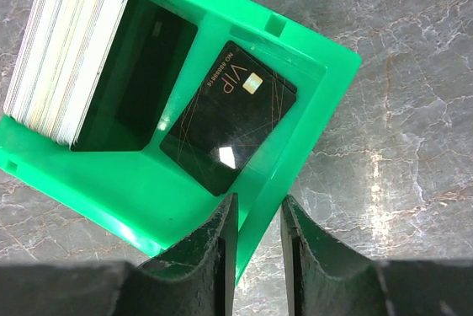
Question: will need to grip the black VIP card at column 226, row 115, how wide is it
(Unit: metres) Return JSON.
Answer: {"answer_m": 0.051}

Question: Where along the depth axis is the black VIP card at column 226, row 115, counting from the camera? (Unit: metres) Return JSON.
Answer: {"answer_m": 0.203}

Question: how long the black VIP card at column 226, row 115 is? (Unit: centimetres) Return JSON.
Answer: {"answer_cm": 8.3}

